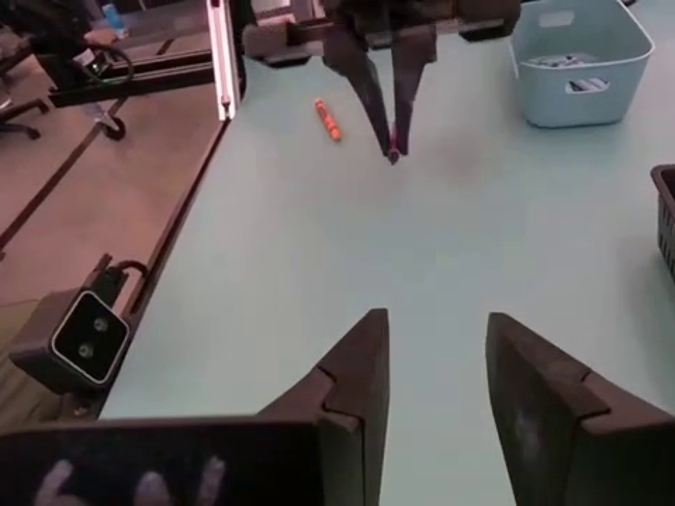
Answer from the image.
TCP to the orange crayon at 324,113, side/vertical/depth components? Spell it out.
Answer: Left nine centimetres, up three centimetres and forward thirty-nine centimetres
